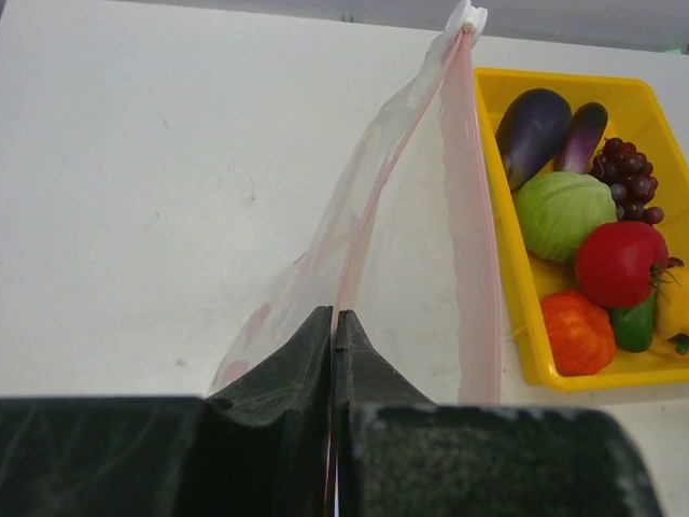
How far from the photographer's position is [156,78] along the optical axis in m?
0.54

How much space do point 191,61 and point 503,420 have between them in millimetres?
615

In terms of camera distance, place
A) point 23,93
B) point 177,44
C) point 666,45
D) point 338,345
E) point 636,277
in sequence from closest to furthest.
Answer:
point 338,345
point 636,277
point 23,93
point 177,44
point 666,45

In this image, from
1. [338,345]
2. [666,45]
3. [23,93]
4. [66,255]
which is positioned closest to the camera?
[338,345]

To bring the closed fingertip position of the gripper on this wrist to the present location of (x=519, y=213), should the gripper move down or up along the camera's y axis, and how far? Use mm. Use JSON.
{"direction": "up", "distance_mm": 65}

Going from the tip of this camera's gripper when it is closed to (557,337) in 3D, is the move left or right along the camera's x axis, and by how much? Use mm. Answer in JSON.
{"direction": "right", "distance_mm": 192}

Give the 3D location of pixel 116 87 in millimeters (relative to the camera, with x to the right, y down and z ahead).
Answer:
(-256, -192, 528)

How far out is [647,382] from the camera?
0.40m

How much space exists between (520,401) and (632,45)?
25.54 inches

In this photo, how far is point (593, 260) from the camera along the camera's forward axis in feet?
1.34

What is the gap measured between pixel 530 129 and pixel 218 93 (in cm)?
35.8

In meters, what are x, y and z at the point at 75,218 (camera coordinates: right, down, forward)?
(-0.261, -0.039, 0.455)

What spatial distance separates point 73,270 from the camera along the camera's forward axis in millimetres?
433

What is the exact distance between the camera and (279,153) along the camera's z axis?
0.52 m

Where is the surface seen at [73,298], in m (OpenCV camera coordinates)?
(-0.245, 0.037, 0.423)

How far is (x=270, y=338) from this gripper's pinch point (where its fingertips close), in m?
0.29

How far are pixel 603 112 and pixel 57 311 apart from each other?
0.65 metres

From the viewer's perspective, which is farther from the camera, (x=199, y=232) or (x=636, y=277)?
(x=199, y=232)

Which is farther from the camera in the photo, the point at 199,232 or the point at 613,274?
the point at 199,232

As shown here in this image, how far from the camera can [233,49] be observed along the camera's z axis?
58.0cm

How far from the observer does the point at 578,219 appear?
44.2 centimetres

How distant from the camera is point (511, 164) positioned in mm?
503

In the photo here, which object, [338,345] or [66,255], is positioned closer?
[338,345]

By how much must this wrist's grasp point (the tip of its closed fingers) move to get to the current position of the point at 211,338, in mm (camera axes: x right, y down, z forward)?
(-118, 54, 276)

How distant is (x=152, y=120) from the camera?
0.52m

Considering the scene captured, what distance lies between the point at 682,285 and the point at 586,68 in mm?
375

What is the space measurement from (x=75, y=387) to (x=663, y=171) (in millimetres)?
660
